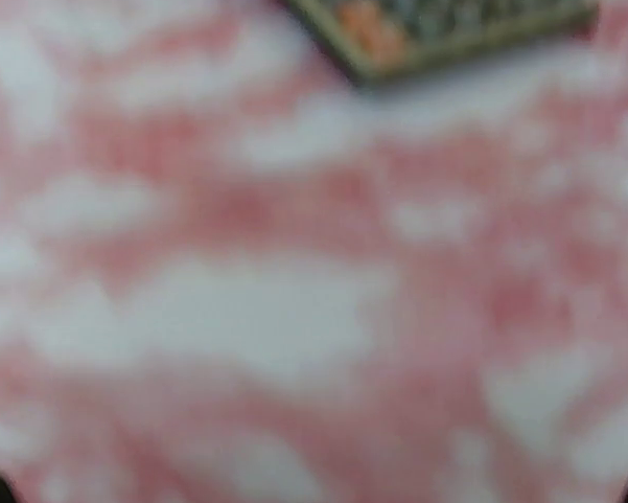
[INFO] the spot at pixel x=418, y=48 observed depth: 0.27 meters
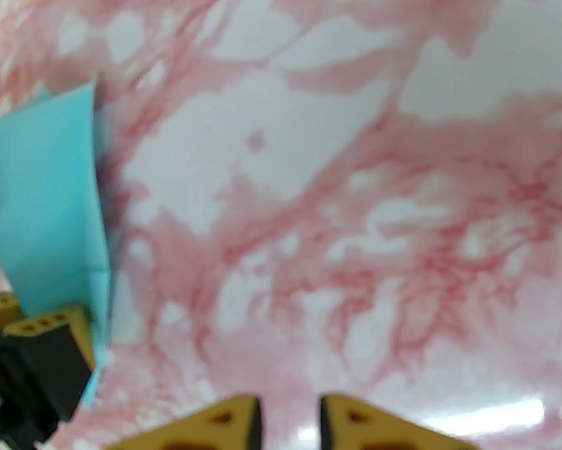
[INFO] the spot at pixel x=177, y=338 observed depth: 0.21 meters
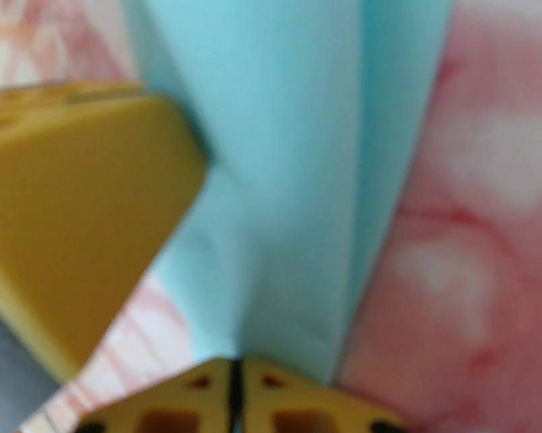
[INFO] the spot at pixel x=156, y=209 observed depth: 0.06 meters
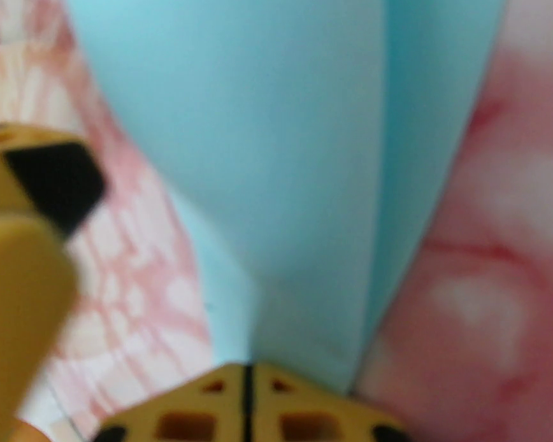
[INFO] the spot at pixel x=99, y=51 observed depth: 0.11 meters
